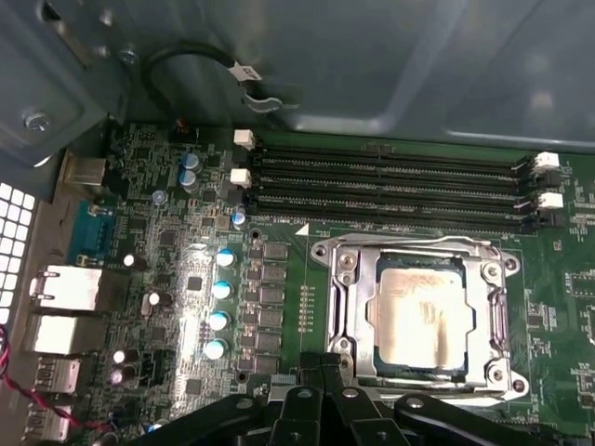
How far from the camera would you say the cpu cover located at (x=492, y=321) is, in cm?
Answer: Around 16.8 centimeters.
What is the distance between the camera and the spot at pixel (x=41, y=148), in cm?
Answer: Around 13.1 centimeters.
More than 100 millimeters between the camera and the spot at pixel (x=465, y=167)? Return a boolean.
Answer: True
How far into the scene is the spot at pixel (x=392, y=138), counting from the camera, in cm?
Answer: Around 19.6 centimeters.
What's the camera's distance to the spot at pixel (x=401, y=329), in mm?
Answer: Around 165 millimeters.
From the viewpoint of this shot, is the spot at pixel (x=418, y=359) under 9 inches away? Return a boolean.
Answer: True
